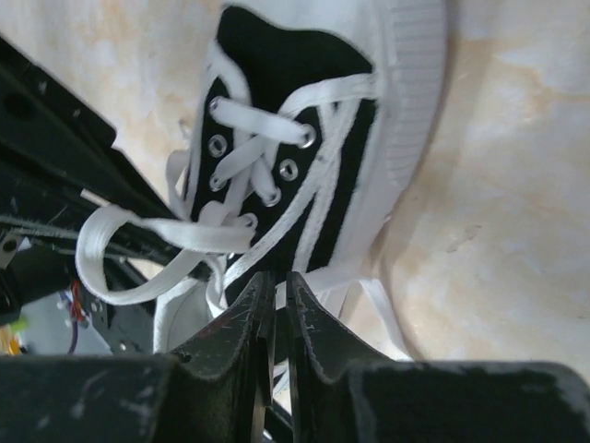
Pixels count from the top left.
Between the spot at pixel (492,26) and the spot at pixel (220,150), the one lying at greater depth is the spot at pixel (220,150).
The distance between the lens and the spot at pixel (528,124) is 14.0 cm.
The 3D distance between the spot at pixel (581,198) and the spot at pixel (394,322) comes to 10.1 cm.
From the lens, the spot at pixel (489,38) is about 13.9 cm away.
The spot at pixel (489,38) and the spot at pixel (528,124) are 3.3 cm apart.
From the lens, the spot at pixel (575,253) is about 14.3 cm away.
